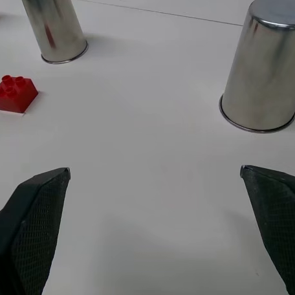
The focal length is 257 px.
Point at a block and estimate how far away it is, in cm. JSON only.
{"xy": [13, 94], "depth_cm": 22.9}
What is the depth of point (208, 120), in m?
0.21
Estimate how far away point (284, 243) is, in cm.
7.4
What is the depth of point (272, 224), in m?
0.08
